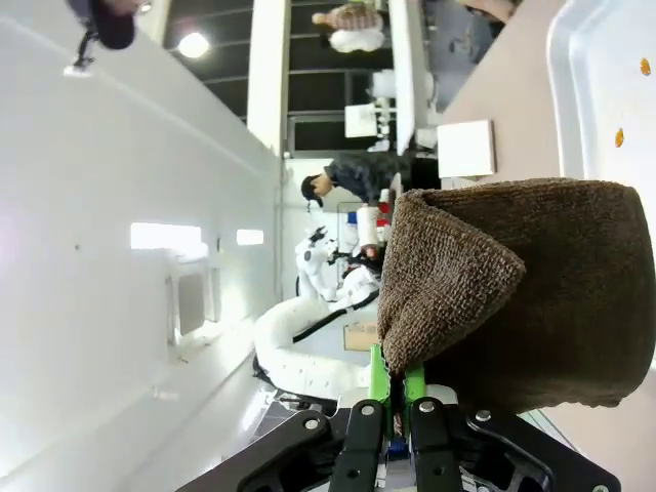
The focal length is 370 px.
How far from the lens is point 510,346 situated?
121 mm

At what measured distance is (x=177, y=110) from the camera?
2.838 meters

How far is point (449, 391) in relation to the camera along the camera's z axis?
0.108m

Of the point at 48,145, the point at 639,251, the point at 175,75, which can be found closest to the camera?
the point at 639,251

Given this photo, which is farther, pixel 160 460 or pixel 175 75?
pixel 175 75

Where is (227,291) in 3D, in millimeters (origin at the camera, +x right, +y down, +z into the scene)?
(-1048, 378, 4006)

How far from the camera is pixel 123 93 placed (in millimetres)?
2083

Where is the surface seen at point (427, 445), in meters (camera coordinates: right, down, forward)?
(0.026, 0.046, 0.081)

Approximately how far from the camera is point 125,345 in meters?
2.181

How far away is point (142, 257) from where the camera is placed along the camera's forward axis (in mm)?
2434

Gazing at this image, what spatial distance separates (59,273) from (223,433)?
2757 millimetres

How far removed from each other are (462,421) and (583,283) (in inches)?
2.75

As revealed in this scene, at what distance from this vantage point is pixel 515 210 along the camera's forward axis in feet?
0.376

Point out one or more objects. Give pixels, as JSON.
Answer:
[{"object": "brown cloth", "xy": [513, 297]}]

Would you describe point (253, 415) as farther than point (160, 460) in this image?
Yes

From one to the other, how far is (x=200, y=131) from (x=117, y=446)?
2778 mm

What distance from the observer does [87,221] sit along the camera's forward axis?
6.097 ft

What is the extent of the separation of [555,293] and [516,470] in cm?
6.6
